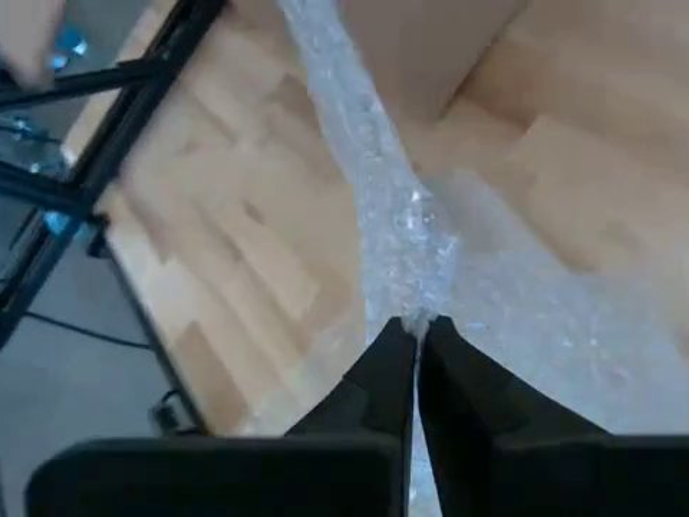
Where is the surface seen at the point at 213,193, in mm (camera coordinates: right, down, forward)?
(-148, -74, 543)

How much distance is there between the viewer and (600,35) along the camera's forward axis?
13.00 inches

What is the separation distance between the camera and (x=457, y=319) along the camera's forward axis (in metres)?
0.339

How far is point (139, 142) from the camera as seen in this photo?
25.98 inches

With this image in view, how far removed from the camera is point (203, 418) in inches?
18.46

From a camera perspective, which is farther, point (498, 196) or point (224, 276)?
point (224, 276)

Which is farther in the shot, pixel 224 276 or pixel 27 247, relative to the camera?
pixel 27 247

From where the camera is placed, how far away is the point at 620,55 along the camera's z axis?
12.55 inches

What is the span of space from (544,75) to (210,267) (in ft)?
1.227

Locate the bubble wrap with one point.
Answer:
(416, 293)

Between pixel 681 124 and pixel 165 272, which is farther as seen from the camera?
pixel 165 272

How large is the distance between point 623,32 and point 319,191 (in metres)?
0.278

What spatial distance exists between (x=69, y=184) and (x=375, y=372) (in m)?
0.713

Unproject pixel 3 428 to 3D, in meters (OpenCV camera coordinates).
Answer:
(-1.577, 0.790, 2.252)

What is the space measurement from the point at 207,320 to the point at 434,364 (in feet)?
1.463

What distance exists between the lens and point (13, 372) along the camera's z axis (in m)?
2.336

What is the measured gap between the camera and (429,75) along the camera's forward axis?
0.409 meters

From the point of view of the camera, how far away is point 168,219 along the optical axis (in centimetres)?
58.0
